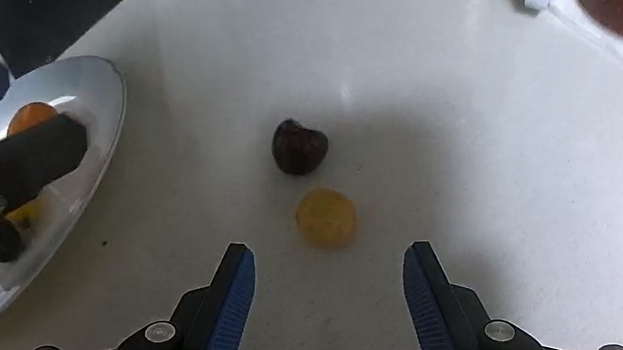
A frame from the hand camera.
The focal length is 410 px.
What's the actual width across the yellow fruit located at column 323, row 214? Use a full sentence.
From the image, the width of the yellow fruit located at column 323, row 214 is estimated at 0.027 meters.
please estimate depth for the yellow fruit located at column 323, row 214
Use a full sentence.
Relative to the camera, the yellow fruit located at column 323, row 214 sits at a depth of 0.178 meters.
